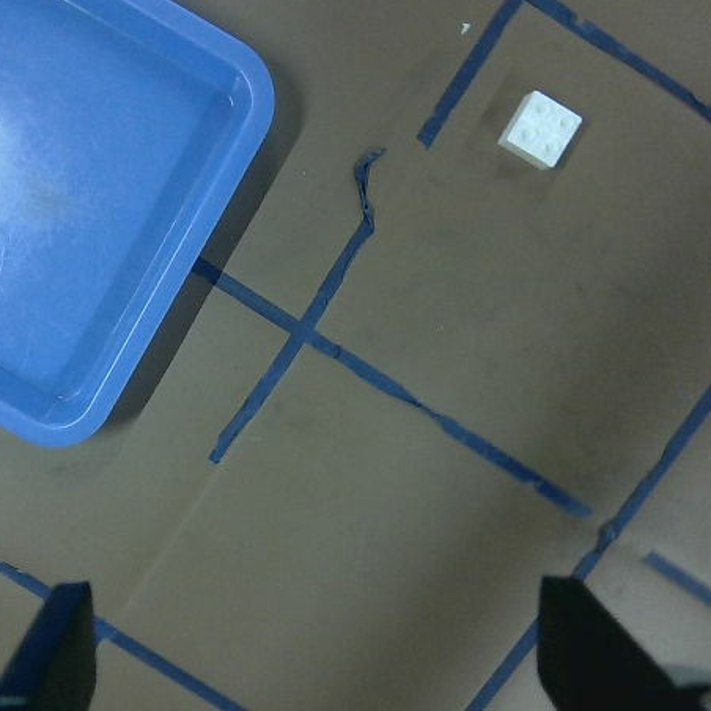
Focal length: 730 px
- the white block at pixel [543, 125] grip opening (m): 0.034
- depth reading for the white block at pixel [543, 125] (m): 0.414
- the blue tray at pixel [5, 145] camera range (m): 0.447
